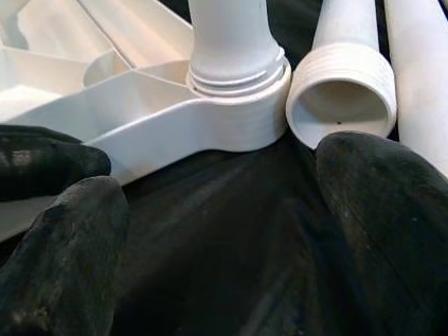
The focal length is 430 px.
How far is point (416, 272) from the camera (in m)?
0.064
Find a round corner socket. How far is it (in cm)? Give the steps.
Pixel: (337, 76)
Edges: (286, 103), (394, 83)
Size in the image = √((394 − 286)² + (103 − 83)²) = 110 px
Actual size ≈ 5.2 cm
Distance from the camera = focal length × actual size / size in the image = 430 × 5.2 / 110 = 20.3 cm
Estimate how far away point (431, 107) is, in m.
0.193
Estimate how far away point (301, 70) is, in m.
0.223
